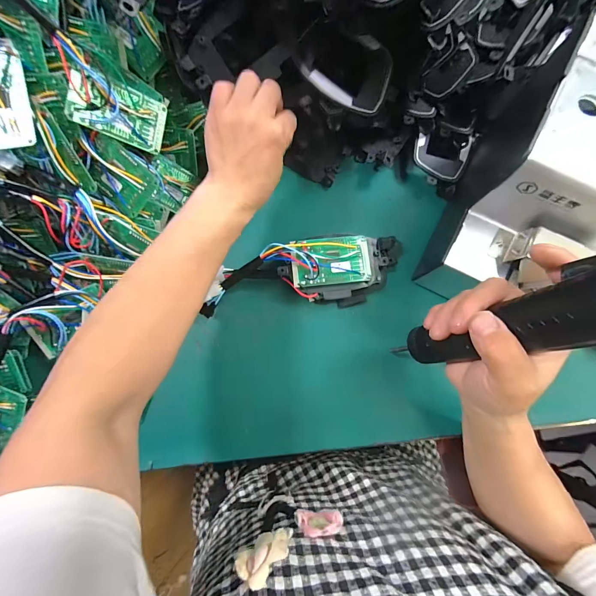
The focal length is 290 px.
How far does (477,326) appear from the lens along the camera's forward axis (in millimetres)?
181

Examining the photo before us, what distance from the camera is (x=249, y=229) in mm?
322

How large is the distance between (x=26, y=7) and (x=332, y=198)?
0.290 m

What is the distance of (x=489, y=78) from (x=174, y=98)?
1.068 ft

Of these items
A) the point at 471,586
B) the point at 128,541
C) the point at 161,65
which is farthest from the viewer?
the point at 161,65

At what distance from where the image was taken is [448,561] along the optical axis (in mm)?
205

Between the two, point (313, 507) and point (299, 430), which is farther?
point (299, 430)

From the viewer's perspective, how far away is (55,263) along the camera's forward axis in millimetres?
291

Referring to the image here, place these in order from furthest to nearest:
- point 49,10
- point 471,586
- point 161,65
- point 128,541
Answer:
point 161,65
point 49,10
point 471,586
point 128,541

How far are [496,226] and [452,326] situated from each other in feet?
0.343

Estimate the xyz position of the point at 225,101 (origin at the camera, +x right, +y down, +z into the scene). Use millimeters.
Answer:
(-60, -163, 245)

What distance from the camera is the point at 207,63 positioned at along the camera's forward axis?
0.276 meters

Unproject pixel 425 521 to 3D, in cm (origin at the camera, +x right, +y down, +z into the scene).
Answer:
(10.4, 18.3, 24.1)

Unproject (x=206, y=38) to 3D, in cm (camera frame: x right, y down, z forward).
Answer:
(-8.4, -23.7, 26.9)

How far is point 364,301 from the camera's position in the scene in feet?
1.056

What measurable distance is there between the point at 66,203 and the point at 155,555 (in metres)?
0.527

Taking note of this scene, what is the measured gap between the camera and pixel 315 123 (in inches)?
12.25

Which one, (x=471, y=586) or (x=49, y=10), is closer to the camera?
(x=471, y=586)

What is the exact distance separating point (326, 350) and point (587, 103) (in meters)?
0.274

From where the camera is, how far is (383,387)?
313mm

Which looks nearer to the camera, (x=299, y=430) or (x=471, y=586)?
(x=471, y=586)

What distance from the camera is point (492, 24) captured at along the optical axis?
292 millimetres

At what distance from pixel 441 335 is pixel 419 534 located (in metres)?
0.155
